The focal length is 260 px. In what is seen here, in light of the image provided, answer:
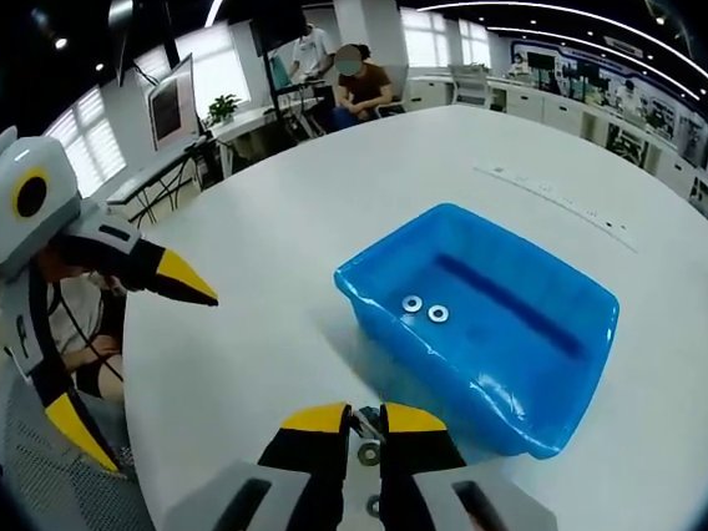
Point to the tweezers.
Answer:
(362, 426)

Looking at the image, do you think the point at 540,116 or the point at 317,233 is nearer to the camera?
the point at 317,233

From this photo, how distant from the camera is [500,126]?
559mm

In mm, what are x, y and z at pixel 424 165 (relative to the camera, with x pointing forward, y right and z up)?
(402, 115, 166)

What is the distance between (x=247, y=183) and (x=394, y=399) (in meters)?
0.482

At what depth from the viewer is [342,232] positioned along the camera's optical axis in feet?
0.980

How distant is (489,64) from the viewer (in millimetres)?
3236

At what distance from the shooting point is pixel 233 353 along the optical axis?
7.94 inches

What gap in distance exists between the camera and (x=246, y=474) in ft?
0.151

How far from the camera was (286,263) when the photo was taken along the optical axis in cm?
27.6

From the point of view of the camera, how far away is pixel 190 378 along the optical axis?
0.187m

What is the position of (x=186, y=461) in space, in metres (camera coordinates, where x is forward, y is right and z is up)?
(0.129, -0.132, -0.150)

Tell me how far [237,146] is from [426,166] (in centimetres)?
273.5

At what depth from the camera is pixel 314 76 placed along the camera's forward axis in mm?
1892

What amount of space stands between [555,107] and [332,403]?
7.774 feet

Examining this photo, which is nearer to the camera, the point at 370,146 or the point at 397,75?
the point at 370,146

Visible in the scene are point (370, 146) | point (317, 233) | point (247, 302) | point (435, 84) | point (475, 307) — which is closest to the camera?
point (475, 307)

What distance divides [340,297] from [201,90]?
171.70 inches
